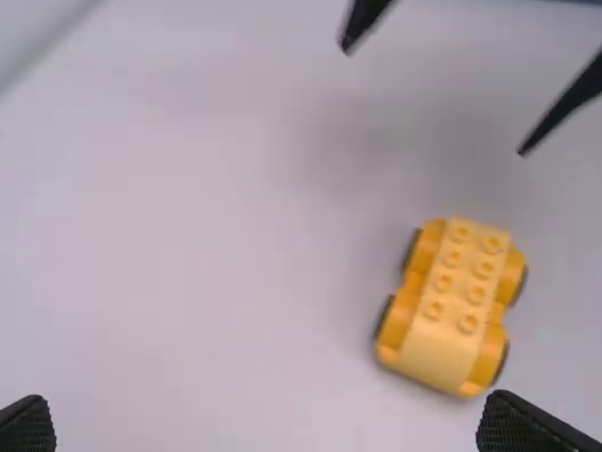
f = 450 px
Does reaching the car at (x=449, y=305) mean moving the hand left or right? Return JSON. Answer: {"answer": "right"}
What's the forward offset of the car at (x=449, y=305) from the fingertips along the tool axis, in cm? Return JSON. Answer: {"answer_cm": 11.0}
